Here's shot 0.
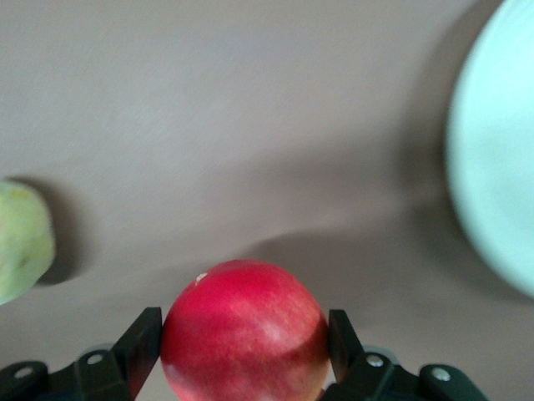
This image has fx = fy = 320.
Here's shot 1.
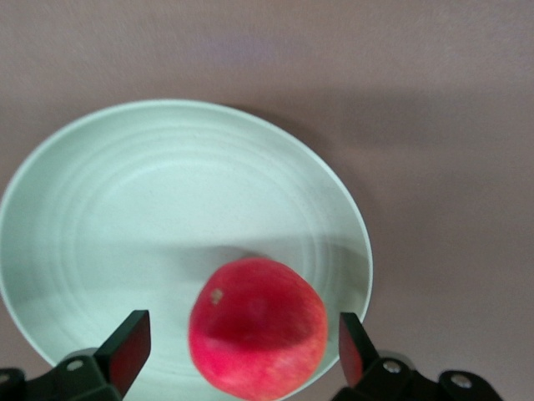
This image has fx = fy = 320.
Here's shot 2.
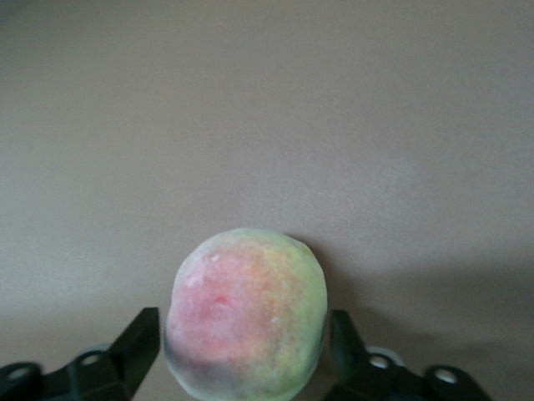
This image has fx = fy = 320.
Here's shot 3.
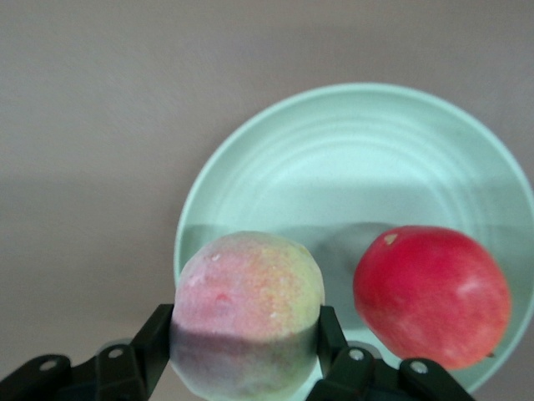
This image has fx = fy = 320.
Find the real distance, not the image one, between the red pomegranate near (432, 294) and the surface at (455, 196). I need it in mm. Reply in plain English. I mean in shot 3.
The distance is about 91 millimeters.
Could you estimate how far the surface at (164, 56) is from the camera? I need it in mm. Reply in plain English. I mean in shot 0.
It's roughly 205 millimeters from the lens.
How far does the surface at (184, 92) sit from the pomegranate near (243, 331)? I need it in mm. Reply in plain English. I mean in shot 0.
Around 153 millimeters.
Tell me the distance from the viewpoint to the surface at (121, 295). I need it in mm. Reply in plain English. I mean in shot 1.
Its depth is about 226 millimeters.
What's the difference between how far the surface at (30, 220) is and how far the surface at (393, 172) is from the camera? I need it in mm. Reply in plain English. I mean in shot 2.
The surface at (30, 220) sits 96 millimeters further back.
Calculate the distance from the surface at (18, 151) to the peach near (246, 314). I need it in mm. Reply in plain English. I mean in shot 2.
Roughly 281 millimeters.
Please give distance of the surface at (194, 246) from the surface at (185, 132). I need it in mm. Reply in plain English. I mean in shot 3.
They're about 77 millimeters apart.
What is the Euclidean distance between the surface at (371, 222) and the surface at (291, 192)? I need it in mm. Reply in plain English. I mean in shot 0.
Just about 59 millimeters.
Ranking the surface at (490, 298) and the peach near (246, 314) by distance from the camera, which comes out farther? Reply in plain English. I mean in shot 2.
The surface at (490, 298) is more distant.
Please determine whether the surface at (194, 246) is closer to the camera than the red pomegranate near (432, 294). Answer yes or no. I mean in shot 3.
no
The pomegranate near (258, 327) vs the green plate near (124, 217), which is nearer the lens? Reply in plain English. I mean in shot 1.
The closer one is the pomegranate.
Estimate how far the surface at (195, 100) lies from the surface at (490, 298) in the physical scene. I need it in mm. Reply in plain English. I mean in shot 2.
I'd say 205 millimeters.
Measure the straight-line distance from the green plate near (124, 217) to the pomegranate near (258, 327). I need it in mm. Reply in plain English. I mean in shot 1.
Just about 114 millimeters.
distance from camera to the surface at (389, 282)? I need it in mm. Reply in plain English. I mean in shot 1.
It's about 234 millimeters away.
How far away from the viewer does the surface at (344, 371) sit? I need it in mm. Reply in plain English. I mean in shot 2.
Roughly 123 millimeters.
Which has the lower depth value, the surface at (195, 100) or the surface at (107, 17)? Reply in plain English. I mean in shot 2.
It looks like the surface at (195, 100) is nearer.
